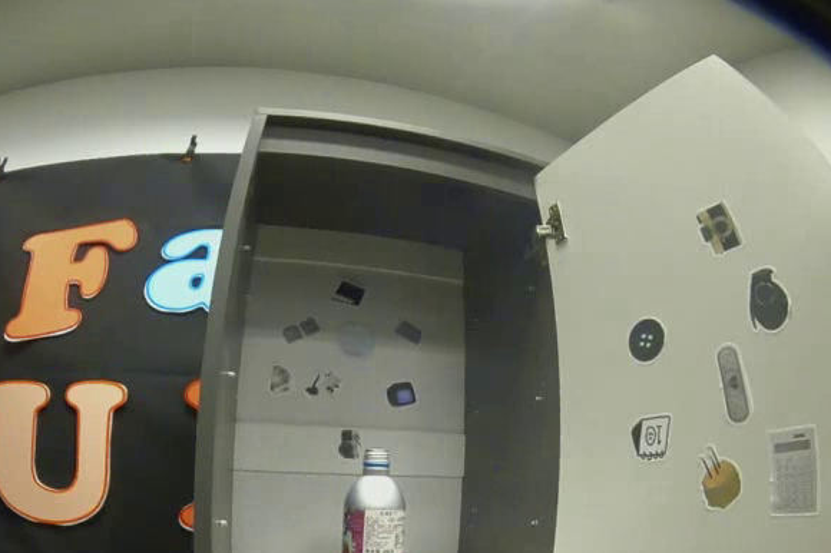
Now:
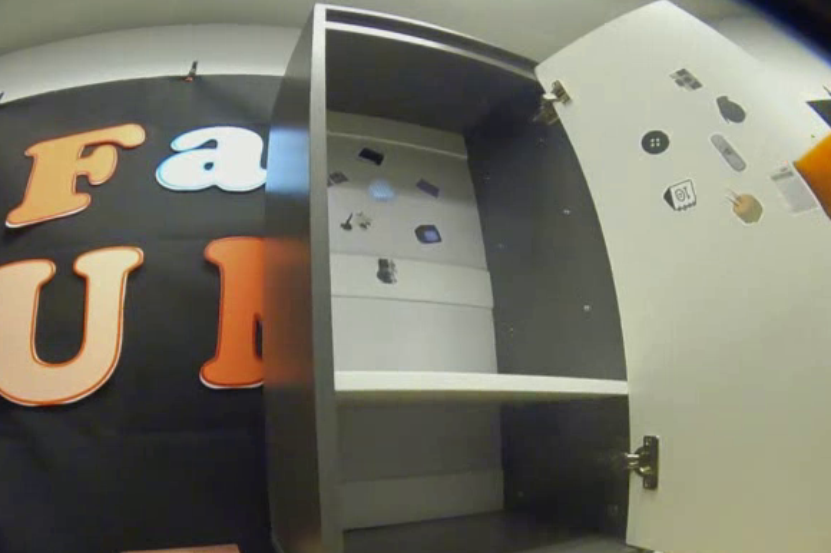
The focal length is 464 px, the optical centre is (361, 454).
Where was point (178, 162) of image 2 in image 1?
[167, 275]
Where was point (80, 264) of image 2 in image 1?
[71, 394]
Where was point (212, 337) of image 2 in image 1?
[189, 481]
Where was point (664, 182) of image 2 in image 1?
[639, 410]
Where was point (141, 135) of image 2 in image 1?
[133, 235]
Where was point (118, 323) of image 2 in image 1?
[105, 458]
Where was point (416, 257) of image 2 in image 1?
[383, 424]
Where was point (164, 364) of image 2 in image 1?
[147, 500]
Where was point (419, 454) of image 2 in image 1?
out of view
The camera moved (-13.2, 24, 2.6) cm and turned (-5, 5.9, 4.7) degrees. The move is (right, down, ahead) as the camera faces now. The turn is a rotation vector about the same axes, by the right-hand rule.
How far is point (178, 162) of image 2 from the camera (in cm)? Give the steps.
In image 1: (167, 275)
Lens distortion: too large to triangulate
Estimated depth ≈ 71.1 cm
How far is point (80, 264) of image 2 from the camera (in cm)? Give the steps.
In image 1: (71, 394)
Lens distortion: too large to triangulate
Estimated depth ≈ 65.6 cm
